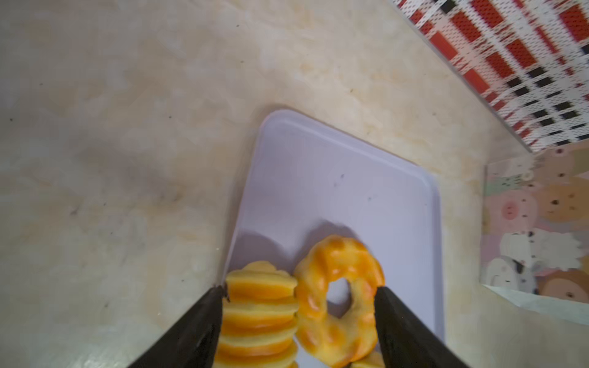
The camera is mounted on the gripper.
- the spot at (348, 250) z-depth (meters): 0.20
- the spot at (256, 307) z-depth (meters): 0.14
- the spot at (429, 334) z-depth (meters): 0.07
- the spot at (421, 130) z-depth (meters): 0.33
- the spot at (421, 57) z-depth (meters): 0.37
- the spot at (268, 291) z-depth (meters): 0.15
